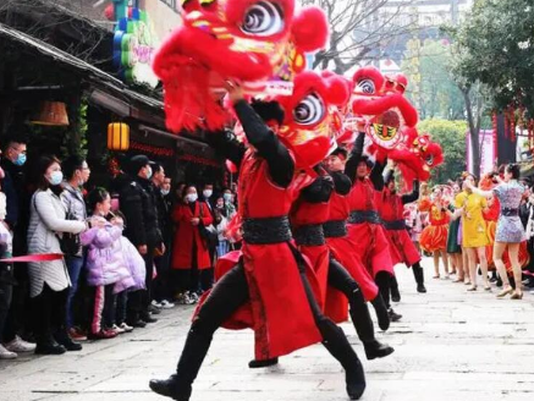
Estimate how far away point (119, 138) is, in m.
11.97
